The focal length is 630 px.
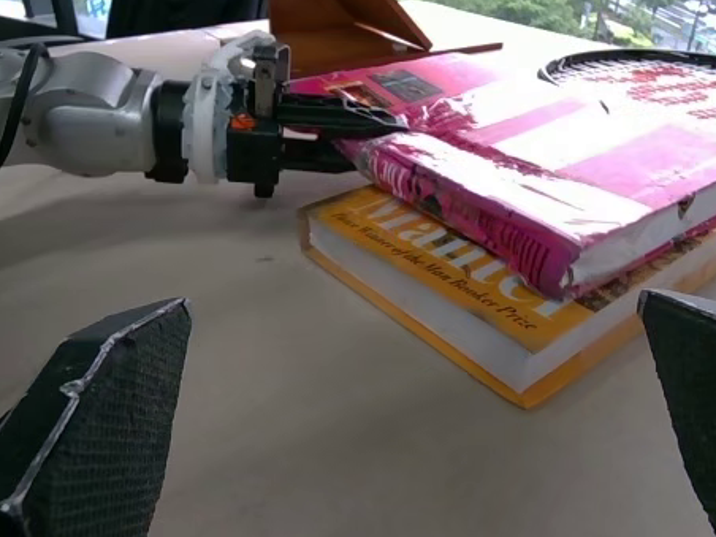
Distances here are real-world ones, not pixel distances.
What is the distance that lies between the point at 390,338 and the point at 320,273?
63 millimetres

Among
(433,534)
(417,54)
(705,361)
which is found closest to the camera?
(705,361)

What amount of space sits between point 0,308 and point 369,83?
0.819 ft

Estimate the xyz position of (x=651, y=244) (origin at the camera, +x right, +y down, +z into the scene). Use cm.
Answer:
(13.0, -1.1, 27.7)

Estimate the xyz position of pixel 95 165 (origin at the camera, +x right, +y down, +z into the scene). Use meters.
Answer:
(-0.141, -0.055, 0.333)

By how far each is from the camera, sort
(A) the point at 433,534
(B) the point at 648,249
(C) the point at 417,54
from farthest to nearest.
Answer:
(C) the point at 417,54, (B) the point at 648,249, (A) the point at 433,534

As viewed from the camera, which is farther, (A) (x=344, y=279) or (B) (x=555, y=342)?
(A) (x=344, y=279)

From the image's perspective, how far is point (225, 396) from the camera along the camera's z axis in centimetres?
25.1

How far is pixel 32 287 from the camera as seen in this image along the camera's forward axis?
0.309 metres

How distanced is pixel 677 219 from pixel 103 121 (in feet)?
0.931

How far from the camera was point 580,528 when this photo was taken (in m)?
0.202

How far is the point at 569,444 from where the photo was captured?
0.766 feet

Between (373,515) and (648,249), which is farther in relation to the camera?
(648,249)

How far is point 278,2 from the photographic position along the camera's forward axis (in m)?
0.667

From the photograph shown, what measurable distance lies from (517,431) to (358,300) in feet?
0.337

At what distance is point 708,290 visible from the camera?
0.325m

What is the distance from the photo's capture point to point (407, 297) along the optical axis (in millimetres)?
282

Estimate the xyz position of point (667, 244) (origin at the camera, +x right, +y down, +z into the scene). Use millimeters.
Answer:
(142, -11, 287)

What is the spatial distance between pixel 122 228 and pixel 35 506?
0.325 meters

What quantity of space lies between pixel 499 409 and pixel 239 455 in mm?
101

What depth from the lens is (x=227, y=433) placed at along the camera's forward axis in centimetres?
23.4

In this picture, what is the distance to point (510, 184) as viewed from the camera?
0.281m

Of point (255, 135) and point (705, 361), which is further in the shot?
point (255, 135)
